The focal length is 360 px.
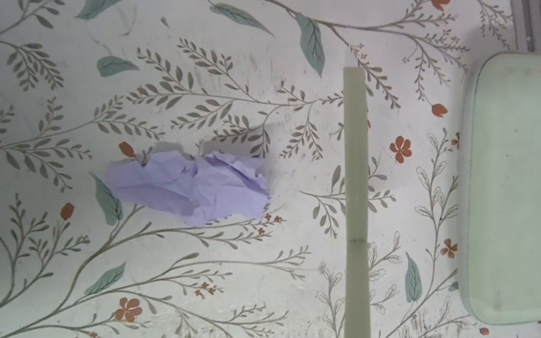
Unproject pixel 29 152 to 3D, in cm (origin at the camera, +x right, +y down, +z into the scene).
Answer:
(-14.0, -0.7, 26.3)

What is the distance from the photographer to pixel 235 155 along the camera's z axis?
0.829 ft

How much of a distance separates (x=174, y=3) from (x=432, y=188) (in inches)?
8.13

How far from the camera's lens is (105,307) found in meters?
0.256

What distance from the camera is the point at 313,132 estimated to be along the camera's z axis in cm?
25.0

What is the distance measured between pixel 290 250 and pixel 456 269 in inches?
4.92

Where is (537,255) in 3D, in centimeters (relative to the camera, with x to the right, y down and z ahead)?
(17.1, 5.2, 19.3)

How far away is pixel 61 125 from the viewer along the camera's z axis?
26.2cm

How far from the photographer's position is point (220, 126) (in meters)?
0.255

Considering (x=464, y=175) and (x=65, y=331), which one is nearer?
(x=464, y=175)

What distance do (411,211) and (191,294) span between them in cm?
16.1

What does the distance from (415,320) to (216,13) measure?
241mm

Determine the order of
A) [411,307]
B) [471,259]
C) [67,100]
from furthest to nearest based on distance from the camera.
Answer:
1. [67,100]
2. [411,307]
3. [471,259]

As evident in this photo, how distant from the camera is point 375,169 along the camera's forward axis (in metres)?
0.246

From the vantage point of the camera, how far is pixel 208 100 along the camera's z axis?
256mm

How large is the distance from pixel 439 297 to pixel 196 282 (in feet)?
0.569

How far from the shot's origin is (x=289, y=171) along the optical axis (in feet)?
0.822

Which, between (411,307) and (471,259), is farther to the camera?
(411,307)

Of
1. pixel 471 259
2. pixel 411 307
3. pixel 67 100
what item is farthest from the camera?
pixel 67 100

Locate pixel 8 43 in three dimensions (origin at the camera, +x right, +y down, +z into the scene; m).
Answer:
(-0.147, -0.067, 0.265)

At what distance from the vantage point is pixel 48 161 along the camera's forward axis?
0.262 metres

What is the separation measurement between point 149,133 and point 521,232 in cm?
24.6

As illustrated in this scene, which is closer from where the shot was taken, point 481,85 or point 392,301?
point 481,85
